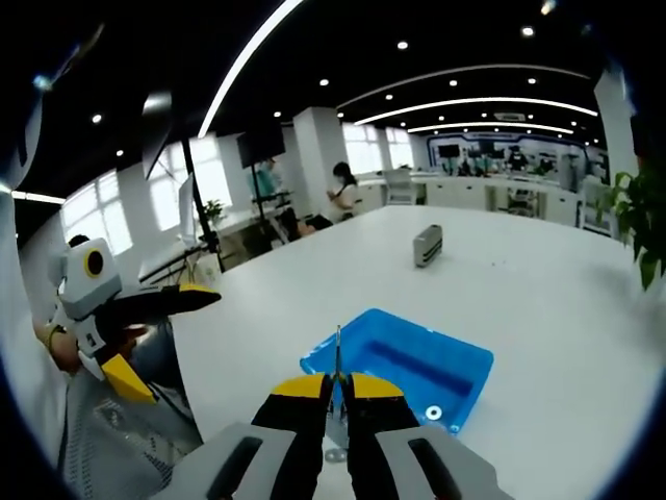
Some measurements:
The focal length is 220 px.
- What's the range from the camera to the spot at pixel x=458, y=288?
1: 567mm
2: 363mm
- 2
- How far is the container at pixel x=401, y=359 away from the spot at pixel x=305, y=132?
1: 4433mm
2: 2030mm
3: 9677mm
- 1
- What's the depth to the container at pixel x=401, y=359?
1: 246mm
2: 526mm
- 1
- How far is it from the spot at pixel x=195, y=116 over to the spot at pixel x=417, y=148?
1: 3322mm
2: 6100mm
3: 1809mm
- 2
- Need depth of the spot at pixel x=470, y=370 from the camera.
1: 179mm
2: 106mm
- 1
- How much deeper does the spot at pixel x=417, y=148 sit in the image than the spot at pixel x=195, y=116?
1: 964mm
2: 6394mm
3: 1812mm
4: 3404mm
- 4
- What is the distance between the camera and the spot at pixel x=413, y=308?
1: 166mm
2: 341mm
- 2
